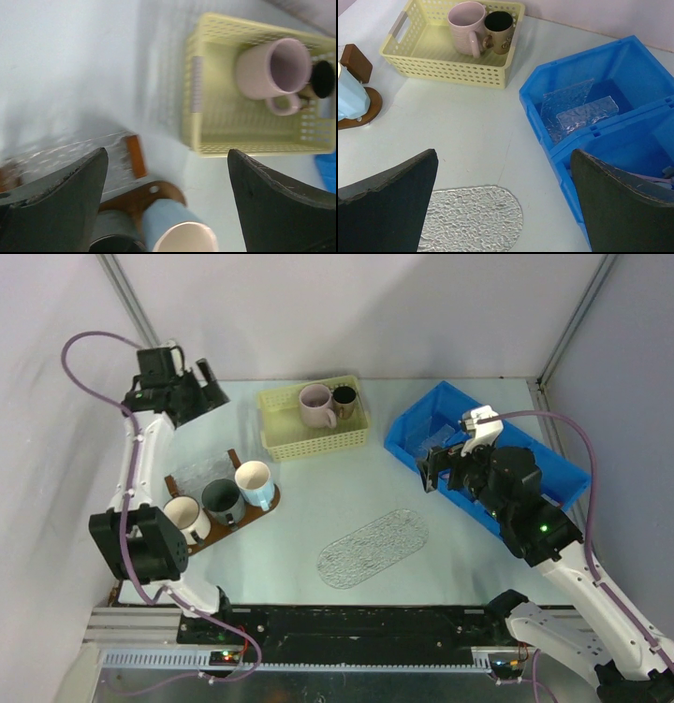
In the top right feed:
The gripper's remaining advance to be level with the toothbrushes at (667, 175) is 105 mm.
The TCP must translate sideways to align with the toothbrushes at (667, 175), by 292 mm right.
